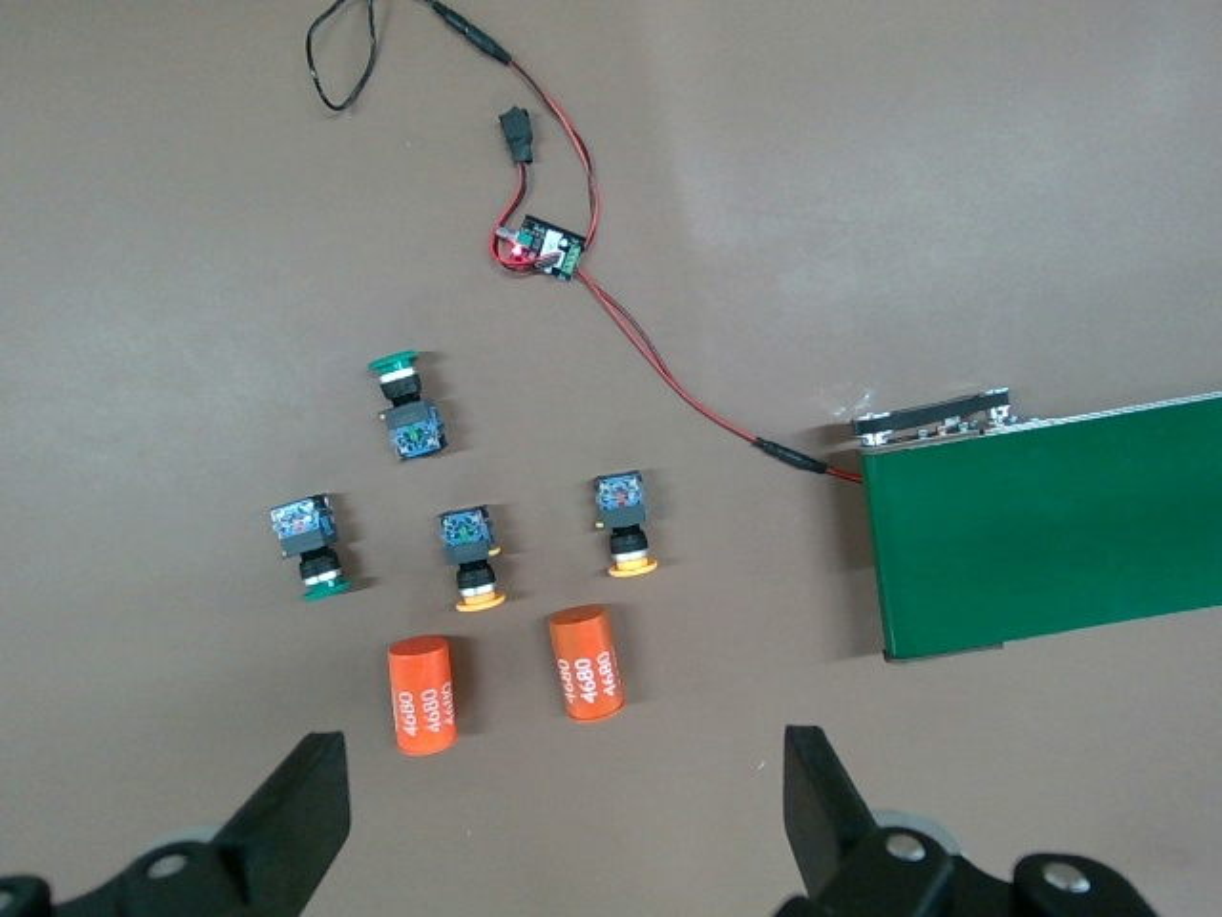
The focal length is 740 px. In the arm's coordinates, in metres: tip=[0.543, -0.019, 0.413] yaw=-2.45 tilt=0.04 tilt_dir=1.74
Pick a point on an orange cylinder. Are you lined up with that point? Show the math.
Orange cylinder: pixel (583, 644)
Spot straight below the gripper: (615, 482)
Gap right in the picture ≈ -0.026 m
Gap up in the picture ≈ -0.120 m
Picture right, in the arm's axes = (cos(yaw), sin(yaw)) = (cos(-2.45), sin(-2.45)) = (-0.770, -0.638)
Picture up, in the arm's axes = (-sin(yaw), cos(yaw)) = (0.638, -0.770)
Move = gap right × picture right + gap up × picture up = -0.026 × (-0.770, -0.638) + (-0.120) × (0.638, -0.770) = (-0.057, 0.109) m
Target = tip + move = (0.543, -0.019) + (-0.057, 0.109) = (0.486, 0.090) m
Distance to move = √((-0.057)² + 0.109²) = 0.123 m
Lined up (within 0.02 m)? 0.123 ≥ 0.02, so no
